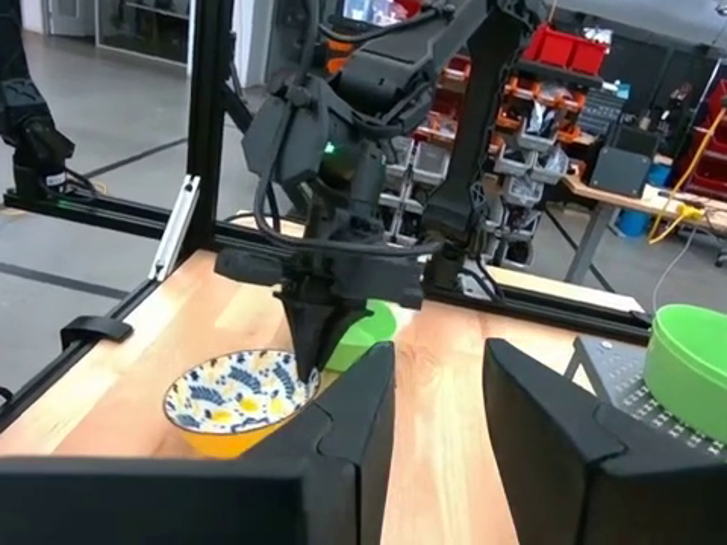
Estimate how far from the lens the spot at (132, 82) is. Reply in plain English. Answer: The distance between the lens and the spot at (132, 82) is 533.7 cm.
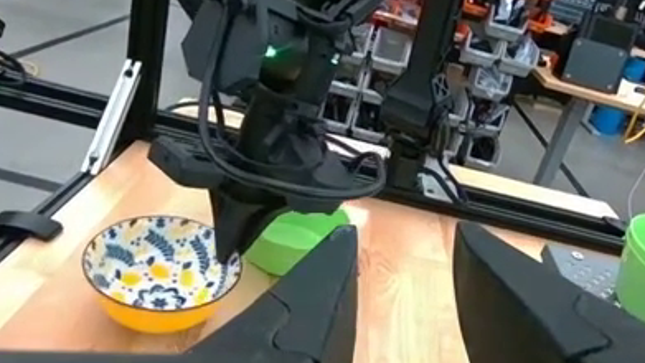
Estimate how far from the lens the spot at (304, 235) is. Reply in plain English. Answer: The distance between the lens and the spot at (304, 235) is 58.9 cm.
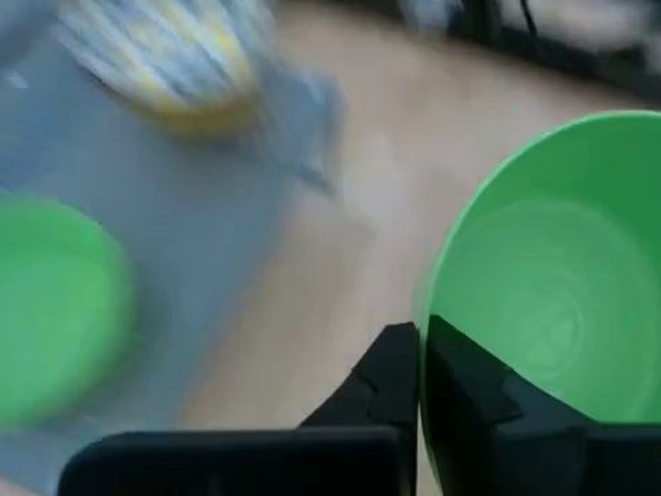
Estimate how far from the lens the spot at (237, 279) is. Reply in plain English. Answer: The distance between the lens and the spot at (237, 279) is 28.3 cm.
